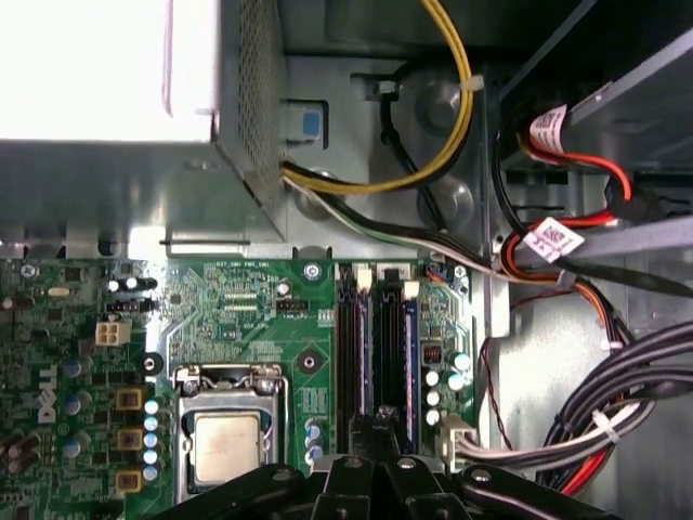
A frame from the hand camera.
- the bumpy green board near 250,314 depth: 0.206 meters
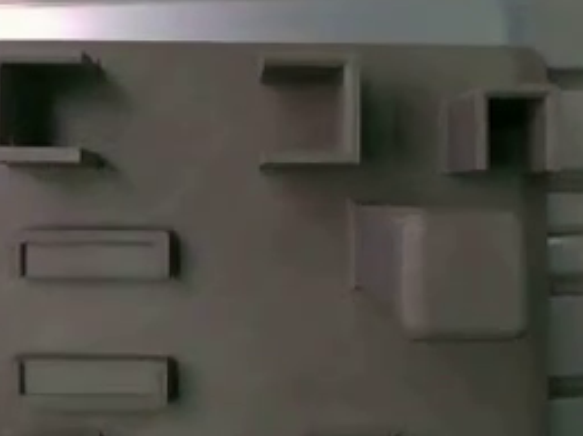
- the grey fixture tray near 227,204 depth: 0.334 meters
